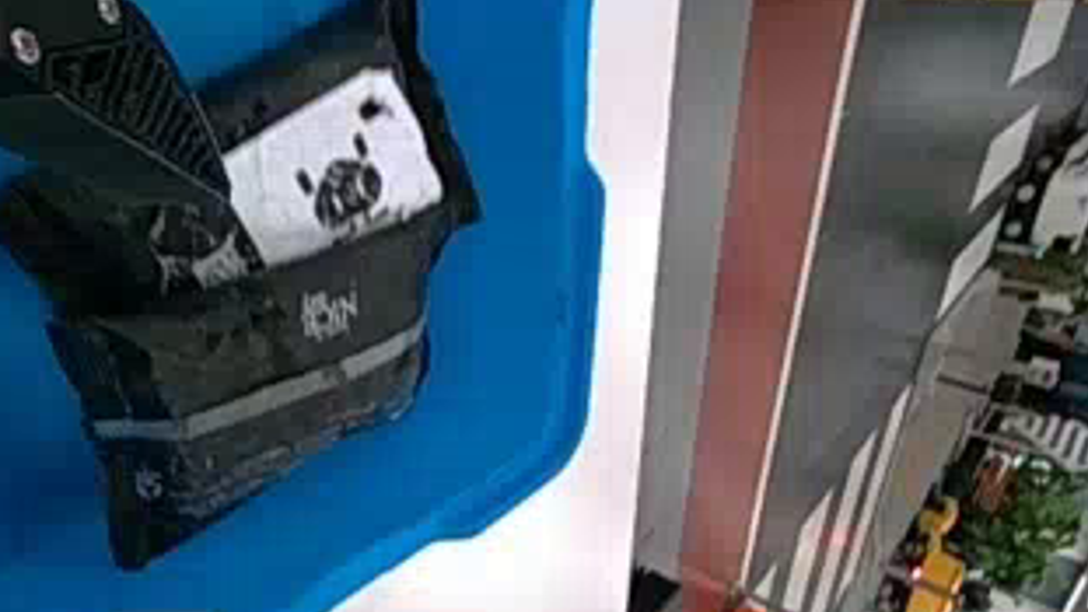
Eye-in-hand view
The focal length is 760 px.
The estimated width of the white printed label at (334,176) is 0.040 metres.
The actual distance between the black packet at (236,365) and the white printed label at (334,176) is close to 0.066 metres.
